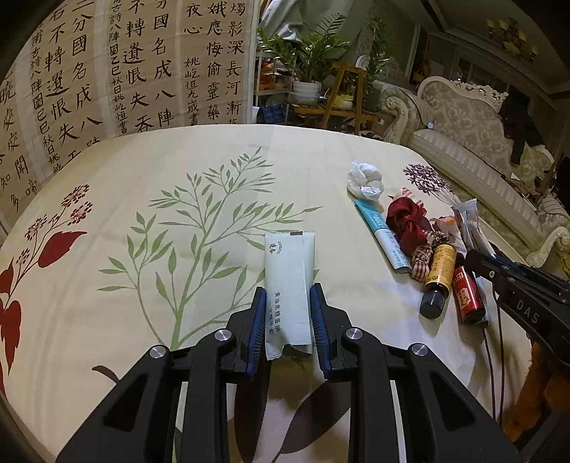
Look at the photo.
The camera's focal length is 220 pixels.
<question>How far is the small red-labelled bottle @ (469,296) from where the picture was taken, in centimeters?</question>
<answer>approx. 13.2 cm</answer>
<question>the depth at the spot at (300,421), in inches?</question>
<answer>approx. 3.6 in</answer>
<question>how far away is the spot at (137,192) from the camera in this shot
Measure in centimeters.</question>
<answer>approx. 20.7 cm</answer>
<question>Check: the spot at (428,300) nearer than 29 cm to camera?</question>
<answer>yep</answer>
